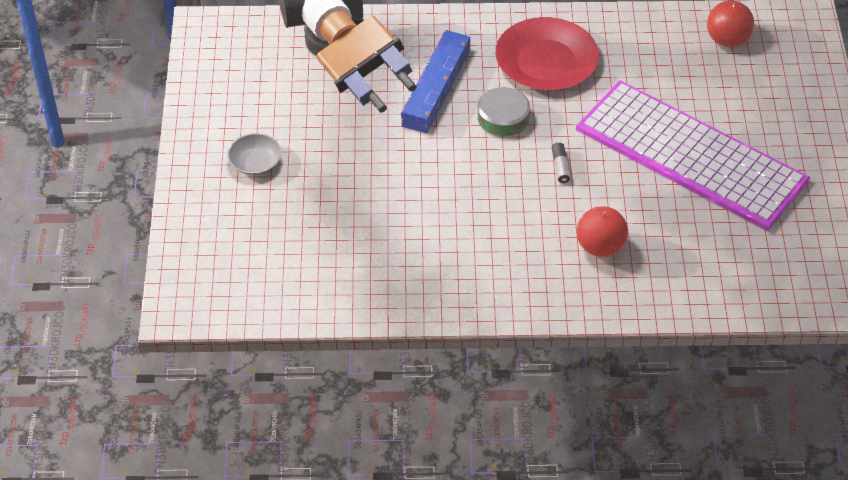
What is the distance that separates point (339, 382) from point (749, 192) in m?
0.914

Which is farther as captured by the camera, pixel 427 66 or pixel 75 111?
pixel 75 111

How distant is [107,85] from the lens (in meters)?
3.772

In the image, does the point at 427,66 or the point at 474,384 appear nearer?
the point at 427,66

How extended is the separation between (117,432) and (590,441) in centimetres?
86.2

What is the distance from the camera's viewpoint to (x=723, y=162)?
9.173 ft

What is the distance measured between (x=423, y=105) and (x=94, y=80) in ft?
3.856

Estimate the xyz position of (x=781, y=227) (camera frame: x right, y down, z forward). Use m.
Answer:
(0.555, -0.019, 2.733)

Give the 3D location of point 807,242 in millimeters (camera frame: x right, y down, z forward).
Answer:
(591, 4, 2713)

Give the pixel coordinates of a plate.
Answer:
[547,53]

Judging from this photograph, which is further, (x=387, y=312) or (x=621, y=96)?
(x=621, y=96)

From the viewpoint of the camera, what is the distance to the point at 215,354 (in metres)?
3.322

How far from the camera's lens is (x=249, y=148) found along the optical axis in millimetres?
2832

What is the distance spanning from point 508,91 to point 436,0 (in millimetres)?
706

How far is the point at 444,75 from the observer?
289.4cm

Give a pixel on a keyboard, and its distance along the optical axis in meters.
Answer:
(693, 154), 2.807 meters

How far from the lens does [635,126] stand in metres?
2.846

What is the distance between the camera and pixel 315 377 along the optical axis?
3.288 meters

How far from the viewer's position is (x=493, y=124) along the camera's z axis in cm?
283.4
